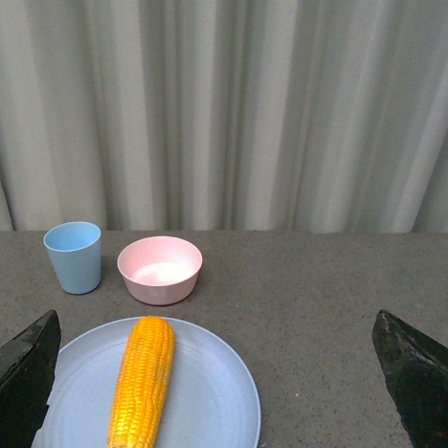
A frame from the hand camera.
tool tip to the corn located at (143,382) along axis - 16 cm
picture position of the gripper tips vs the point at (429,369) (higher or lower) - Higher
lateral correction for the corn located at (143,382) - Left
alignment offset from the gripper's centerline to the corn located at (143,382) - Left by 4 cm, then down by 23 cm
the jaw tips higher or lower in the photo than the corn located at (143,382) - Higher
